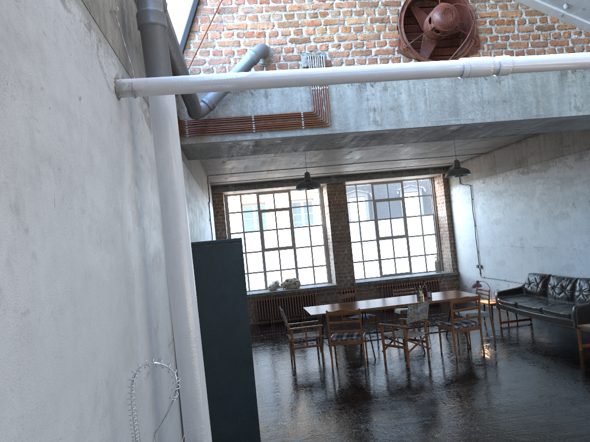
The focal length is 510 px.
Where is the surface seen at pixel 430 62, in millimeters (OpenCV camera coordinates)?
(752, -883, 2843)

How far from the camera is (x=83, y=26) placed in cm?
210

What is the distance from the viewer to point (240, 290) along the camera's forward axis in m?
5.29

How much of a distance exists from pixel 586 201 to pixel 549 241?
4.63ft

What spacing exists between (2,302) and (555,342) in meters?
9.46

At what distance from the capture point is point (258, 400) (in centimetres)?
722

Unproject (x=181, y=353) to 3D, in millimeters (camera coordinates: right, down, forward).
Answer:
(-633, 735, 2841)

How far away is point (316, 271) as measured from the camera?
49.6 feet

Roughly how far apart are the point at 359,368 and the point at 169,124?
6512 millimetres

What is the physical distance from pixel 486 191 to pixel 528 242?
6.70ft

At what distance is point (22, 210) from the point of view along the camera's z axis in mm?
1330

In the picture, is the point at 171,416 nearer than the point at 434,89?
Yes

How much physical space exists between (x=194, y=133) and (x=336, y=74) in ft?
11.1

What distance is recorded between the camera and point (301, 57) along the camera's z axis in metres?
6.10

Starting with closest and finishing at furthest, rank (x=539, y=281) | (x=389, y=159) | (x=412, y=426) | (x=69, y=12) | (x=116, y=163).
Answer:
(x=69, y=12), (x=116, y=163), (x=412, y=426), (x=539, y=281), (x=389, y=159)

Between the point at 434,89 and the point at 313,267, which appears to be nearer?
the point at 434,89

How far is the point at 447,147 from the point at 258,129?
6.48 m

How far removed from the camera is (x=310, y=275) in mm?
15100

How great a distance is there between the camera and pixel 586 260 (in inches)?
366

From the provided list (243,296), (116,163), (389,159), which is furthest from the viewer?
(389,159)

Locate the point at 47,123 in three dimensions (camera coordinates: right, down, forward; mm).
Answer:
(-763, -301, 1574)

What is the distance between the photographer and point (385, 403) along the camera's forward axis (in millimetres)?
6585

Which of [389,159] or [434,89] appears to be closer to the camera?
[434,89]
